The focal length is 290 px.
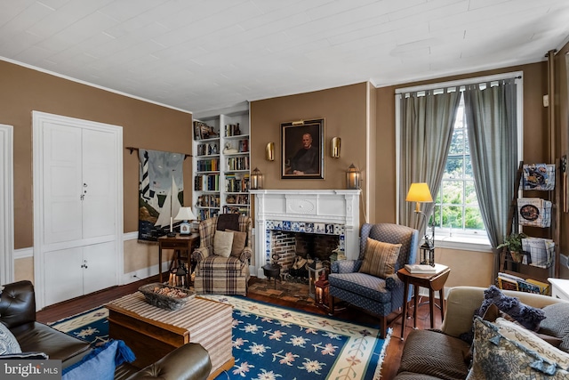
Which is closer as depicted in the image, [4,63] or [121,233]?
[4,63]

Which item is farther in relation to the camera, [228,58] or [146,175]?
[146,175]

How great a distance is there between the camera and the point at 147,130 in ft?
15.4

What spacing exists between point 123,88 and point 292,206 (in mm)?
2928

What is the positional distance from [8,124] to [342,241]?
4138 mm

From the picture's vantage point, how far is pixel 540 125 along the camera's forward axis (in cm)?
316

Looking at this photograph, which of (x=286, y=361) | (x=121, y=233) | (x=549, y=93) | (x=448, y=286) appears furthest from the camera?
(x=121, y=233)

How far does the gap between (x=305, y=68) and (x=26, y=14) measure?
2.55 m

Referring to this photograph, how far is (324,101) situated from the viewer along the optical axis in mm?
4102

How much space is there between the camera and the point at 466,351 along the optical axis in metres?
1.72

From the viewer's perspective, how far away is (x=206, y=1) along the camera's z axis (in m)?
2.19

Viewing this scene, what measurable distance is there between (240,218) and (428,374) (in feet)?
10.8

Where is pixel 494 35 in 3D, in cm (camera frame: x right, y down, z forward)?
(191, -140, 267)

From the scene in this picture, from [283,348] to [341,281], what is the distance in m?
0.90

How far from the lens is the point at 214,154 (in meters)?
5.37

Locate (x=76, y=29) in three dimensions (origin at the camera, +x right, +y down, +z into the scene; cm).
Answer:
(-183, -140, 258)

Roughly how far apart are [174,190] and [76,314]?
2.30m

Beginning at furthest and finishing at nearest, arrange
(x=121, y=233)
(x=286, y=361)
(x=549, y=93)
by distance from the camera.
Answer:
(x=121, y=233) > (x=549, y=93) > (x=286, y=361)

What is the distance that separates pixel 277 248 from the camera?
466 centimetres

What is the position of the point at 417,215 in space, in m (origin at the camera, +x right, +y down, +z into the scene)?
(1.69, 0.33, 3.75)

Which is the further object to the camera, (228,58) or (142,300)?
(228,58)

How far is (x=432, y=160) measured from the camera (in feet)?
12.1

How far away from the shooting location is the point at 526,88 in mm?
3225
